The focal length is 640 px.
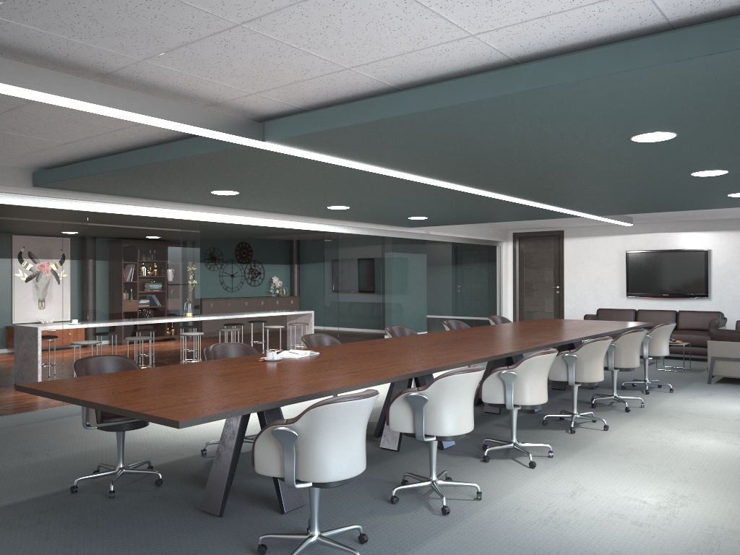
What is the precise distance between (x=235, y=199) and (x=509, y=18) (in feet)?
14.4

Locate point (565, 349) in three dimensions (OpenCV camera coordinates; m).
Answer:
(2.20, 0.81, 7.22)

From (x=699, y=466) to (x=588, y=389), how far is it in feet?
9.56

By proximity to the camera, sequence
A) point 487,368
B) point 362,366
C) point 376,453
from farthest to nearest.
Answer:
1. point 487,368
2. point 376,453
3. point 362,366

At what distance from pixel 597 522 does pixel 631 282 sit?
8734mm

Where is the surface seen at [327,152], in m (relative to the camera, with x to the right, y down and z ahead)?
(-0.27, -0.78, 4.03)

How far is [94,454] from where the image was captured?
4.53 m

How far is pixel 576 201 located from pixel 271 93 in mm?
4285

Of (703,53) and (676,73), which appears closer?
(703,53)

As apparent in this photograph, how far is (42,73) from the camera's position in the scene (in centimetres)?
271

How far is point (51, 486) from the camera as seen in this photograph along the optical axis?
151 inches

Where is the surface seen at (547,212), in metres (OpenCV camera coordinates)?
(2.12, -0.78, 7.67)

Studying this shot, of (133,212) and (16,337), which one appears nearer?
(16,337)

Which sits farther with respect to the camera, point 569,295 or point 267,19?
point 569,295

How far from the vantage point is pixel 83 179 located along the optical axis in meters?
5.08

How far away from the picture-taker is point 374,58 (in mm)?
2766

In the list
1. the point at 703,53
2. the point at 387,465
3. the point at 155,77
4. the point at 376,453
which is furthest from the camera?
the point at 376,453

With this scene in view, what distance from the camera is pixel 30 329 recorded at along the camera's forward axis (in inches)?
219

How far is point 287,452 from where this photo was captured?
2663 millimetres

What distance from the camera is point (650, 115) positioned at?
3118 mm

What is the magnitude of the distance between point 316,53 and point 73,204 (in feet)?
13.2

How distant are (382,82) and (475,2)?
3.05ft

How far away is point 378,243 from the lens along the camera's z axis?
9517 mm
